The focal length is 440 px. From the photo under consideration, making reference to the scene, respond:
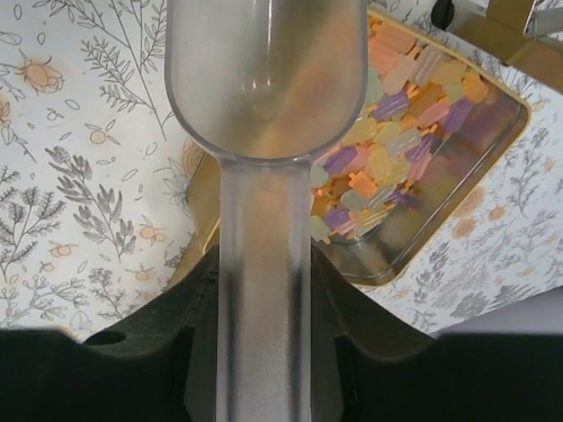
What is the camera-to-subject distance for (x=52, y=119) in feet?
0.823

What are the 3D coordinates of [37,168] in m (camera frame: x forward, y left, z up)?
(0.268, 0.151, 0.026)

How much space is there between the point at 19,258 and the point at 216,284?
0.864ft

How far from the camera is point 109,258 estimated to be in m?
0.335

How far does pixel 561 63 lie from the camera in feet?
0.714

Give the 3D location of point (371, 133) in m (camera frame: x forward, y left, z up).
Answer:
(0.318, -0.064, 0.056)

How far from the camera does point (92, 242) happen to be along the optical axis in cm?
32.0

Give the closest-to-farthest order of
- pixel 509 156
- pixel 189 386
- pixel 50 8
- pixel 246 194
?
pixel 189 386
pixel 246 194
pixel 50 8
pixel 509 156

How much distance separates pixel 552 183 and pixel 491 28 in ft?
0.926

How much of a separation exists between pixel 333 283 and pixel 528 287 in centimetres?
60.7

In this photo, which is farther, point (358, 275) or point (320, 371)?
point (358, 275)

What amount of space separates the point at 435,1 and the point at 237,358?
10.44 inches

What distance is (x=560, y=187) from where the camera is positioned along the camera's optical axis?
0.475 metres

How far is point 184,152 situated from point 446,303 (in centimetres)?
41.3

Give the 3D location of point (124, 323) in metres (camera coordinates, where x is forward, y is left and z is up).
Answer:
(0.082, 0.029, -0.021)

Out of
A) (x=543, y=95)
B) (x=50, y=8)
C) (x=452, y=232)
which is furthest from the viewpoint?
(x=452, y=232)

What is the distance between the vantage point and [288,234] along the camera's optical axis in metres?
0.107

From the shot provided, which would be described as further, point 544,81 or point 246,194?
point 544,81

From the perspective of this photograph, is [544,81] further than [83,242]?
No

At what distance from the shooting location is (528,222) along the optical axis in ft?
1.641

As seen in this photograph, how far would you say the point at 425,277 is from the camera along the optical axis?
0.504m

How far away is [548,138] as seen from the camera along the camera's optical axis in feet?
1.355

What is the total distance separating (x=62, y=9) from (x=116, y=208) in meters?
0.135
